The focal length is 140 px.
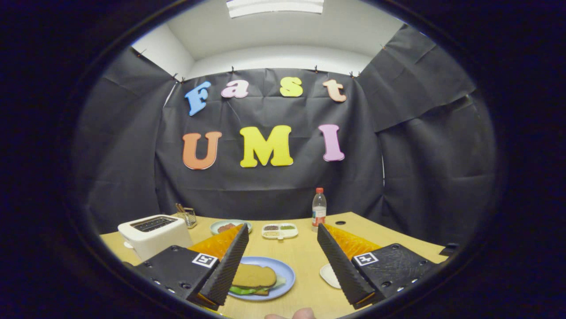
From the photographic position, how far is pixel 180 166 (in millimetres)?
818

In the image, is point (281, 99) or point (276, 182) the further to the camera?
point (281, 99)

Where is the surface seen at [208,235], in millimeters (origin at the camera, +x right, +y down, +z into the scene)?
(-344, 370, 464)

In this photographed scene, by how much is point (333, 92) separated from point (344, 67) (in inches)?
21.79

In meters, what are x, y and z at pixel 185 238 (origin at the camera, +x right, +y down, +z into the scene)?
(-0.277, 0.240, 0.252)

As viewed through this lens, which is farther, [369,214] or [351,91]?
[351,91]

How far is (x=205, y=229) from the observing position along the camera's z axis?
529 millimetres

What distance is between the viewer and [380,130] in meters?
0.933

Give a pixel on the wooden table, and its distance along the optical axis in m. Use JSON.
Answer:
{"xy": [305, 261], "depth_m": 0.318}

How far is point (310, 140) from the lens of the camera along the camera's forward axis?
96.9cm

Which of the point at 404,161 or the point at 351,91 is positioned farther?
the point at 351,91

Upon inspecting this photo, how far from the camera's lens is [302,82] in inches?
40.62

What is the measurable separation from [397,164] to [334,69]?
1.176 m

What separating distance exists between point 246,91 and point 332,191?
3.543 ft

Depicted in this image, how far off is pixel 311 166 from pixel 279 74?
93.6cm

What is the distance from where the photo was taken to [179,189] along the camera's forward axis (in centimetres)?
77.2

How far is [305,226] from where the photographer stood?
2.008 feet

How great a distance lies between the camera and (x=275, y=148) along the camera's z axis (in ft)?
3.066
